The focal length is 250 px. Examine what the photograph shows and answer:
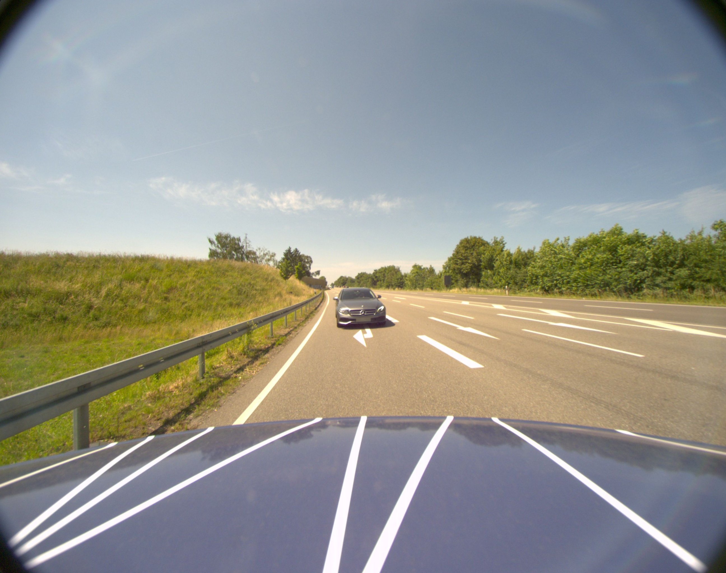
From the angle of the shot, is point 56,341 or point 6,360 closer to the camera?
point 6,360

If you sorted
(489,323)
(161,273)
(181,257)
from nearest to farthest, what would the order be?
(489,323), (161,273), (181,257)

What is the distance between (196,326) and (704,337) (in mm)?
26589

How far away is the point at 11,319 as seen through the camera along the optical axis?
1723 cm

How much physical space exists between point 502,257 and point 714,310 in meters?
23.6

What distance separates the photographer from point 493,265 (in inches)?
1424

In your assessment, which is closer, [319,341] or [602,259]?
[319,341]

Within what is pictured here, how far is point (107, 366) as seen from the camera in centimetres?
1193

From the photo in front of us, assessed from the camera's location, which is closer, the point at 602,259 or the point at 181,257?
the point at 602,259

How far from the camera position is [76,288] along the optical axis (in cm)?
2052

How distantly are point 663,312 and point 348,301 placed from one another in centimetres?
1429

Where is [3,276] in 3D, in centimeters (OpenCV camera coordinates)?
(-2830, -99, 2001)

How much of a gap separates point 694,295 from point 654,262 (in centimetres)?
320

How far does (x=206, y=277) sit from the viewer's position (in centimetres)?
2867

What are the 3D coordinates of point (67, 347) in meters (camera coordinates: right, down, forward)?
(-19.04, 3.71, 16.35)

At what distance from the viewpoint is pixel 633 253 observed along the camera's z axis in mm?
19396

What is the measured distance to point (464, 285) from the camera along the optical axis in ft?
136

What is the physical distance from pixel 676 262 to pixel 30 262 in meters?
49.6

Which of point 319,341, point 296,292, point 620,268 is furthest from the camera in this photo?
point 296,292

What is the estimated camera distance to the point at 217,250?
232 feet

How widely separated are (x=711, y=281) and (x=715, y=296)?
0.98 m

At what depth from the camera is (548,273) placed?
2609 centimetres

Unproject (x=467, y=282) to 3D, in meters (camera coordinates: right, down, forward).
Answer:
(16.86, -1.07, 41.93)
